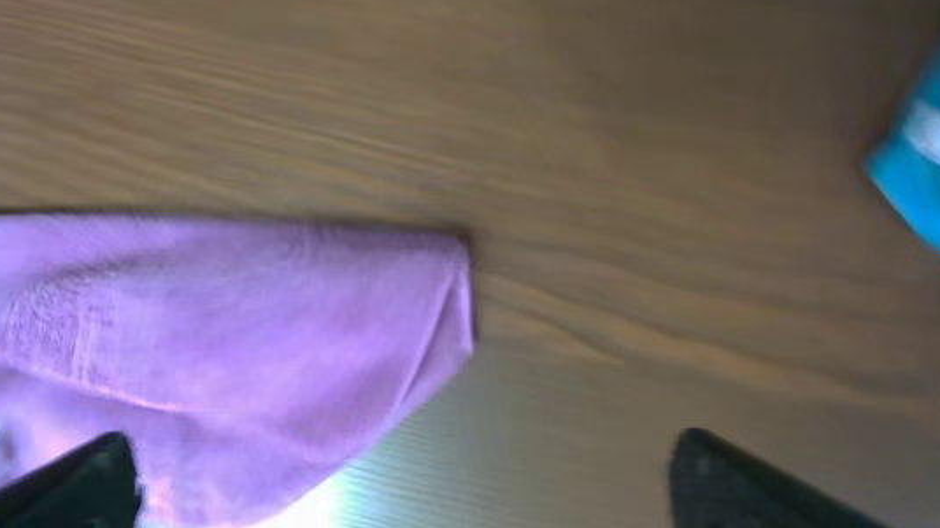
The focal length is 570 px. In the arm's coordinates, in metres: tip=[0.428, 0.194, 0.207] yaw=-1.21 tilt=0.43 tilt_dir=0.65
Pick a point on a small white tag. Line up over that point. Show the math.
Small white tag: at (932, 128)
Spot straight below the gripper: (448, 324)
Gap right in the image ≈ 0.221 m
Gap up in the image ≈ 0.096 m
Image right, in the arm's axes = (cos(yaw), sin(yaw)) = (cos(-1.21), sin(-1.21)) = (0.353, -0.936)
Image up, in the arm's axes = (-sin(yaw), cos(yaw)) = (0.936, 0.353)
Move = gap right × image right + gap up × image up = 0.221 × (0.353, -0.936) + 0.096 × (0.936, 0.353) = (0.168, -0.173) m
Target = tip + move = (0.428, 0.194) + (0.168, -0.173) = (0.596, 0.021) m
Distance to move = √(0.168² + (-0.173)²) = 0.241 m
Lined up to begin with (within 0.02 m)? 0.241 ≥ 0.02, so no
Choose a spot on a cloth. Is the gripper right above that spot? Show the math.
Cloth: at (246, 341)
Spot straight below the gripper: (448, 324)
Gap right in the image ≈ -0.113 m
Gap up in the image ≈ -0.012 m
Image right, in the arm's axes = (cos(yaw), sin(yaw)) = (cos(-1.21), sin(-1.21)) = (0.353, -0.936)
Image up, in the arm's axes = (-sin(yaw), cos(yaw)) = (0.936, 0.353)
Move = gap right × image right + gap up × image up = -0.113 × (0.353, -0.936) + (-0.012) × (0.936, 0.353) = (-0.051, 0.102) m
Target = tip + move = (0.428, 0.194) + (-0.051, 0.102) = (0.377, 0.296) m
Distance to move = √((-0.051)² + 0.102²) = 0.114 m
Lined up (within 0.02 m)? 0.114 ≥ 0.02, so no
